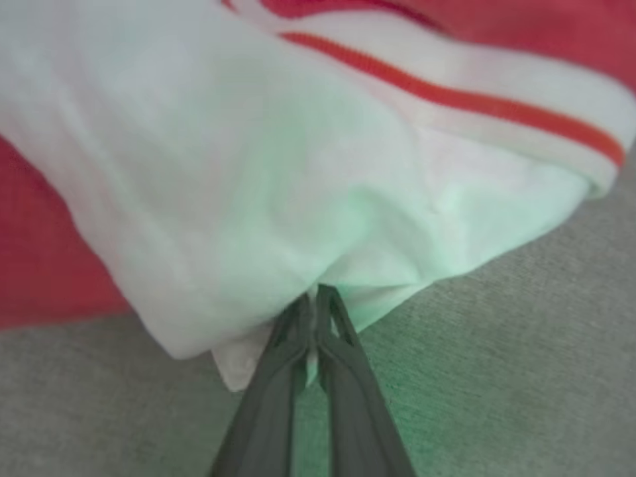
Q1. Does the spot at pixel (68,385) or the spot at pixel (627,265) sit farther from the camera? Answer in a sentence.
A1. The spot at pixel (627,265) is further away.

Q2. Which is farther out, the spot at pixel (511,350) or the spot at pixel (79,340)? Tell me briefly.
A2. The spot at pixel (511,350), by depth.

Q3. Can you estimate how far the spot at pixel (627,265) is from the spot at pixel (511,350)? Answer in a sentence.
A3. That's roughly 6.0 cm.

Q4. Distance of the spot at pixel (413,377) relative to the spot at pixel (79,340)? Tell me briefly.
A4. 10.4 cm or so.

Q5. depth of the spot at pixel (589,366)
Answer in a sentence.
A5. That's 12.5 cm.

Q6. Estimate how far the spot at pixel (589,366) lies from the spot at pixel (68,385) in the physical scene. Tell me briefly.
A6. Roughly 17.9 cm.

Q7. How much distance separates the camera from the spot at pixel (568,305)? Answer in a sentence.
A7. It's about 12.4 cm away.

Q8. what is distance of the spot at pixel (413,377) to the camera
Tell me briefly.
A8. Close to 10.9 cm.

